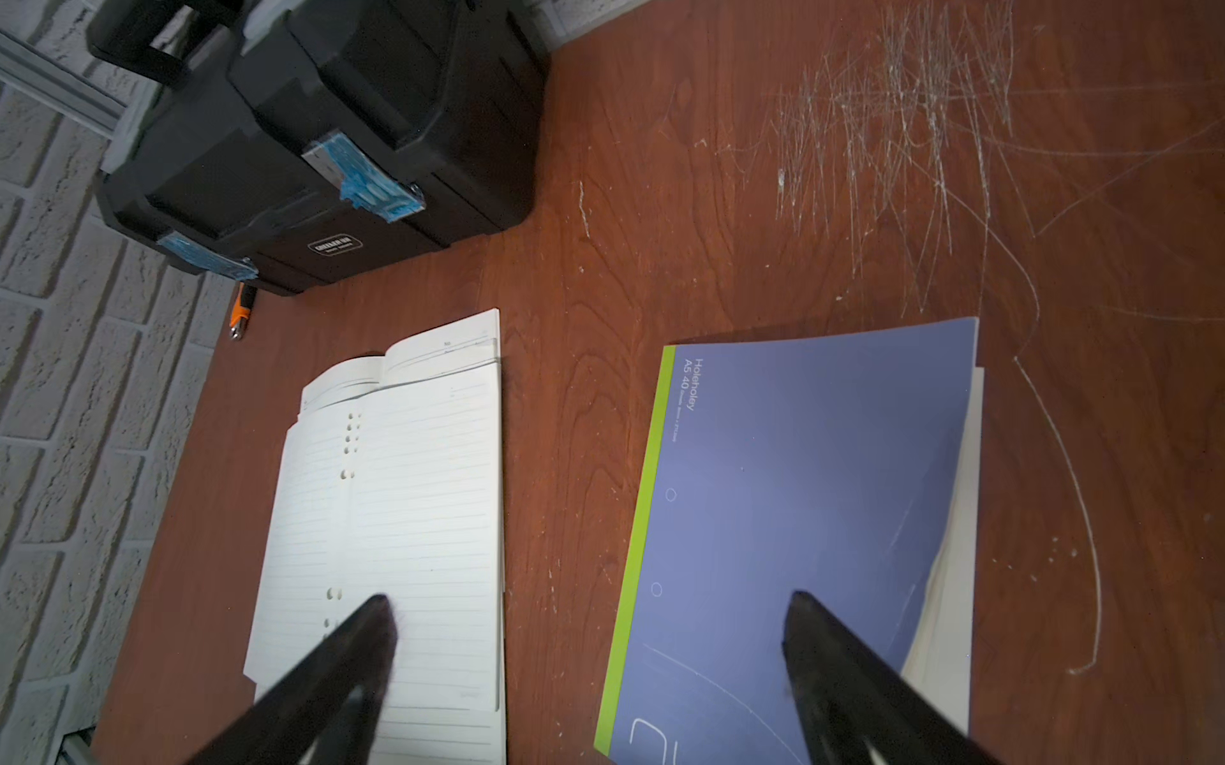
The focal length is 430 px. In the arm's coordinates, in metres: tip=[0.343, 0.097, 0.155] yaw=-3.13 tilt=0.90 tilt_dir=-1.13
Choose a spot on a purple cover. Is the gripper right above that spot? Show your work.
Purple cover: pixel (795, 496)
Where the gripper would land: (731, 572)
Gap right in the picture ≈ 0.035 m
Gap up in the picture ≈ 0.035 m
Picture right, in the arm's axes = (cos(yaw), sin(yaw)) = (cos(-3.13), sin(-3.13)) = (-1.000, -0.012)
Picture up, in the arm's axes = (-sin(yaw), cos(yaw)) = (0.012, -1.000)
Move = gap right × picture right + gap up × picture up = 0.035 × (-1.000, -0.012) + 0.035 × (0.012, -1.000) = (-0.035, -0.035) m
Goal = tip + move = (0.343, 0.097) + (-0.035, -0.035) = (0.308, 0.062) m
Length of the move = √((-0.035)² + (-0.035)²) = 0.049 m
Lined up (within 0.02 m)? 0.049 ≥ 0.02, so no
